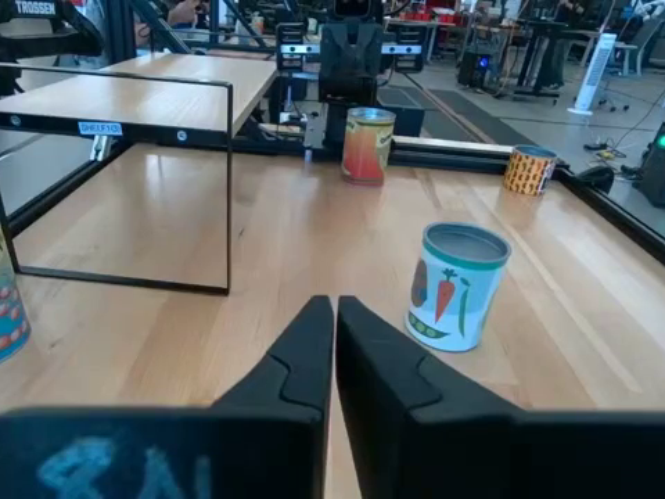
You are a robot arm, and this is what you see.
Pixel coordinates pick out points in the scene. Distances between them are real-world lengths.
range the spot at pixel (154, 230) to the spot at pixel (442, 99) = 457.2 cm.
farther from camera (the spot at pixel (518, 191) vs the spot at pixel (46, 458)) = The spot at pixel (518, 191).
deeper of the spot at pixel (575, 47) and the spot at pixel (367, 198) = The spot at pixel (575, 47).
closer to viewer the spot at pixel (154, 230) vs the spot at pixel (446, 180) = The spot at pixel (154, 230).
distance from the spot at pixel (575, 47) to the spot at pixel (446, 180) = 529.3 cm.
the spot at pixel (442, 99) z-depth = 461.1 cm.
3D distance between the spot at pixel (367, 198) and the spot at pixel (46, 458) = 60.6 cm.
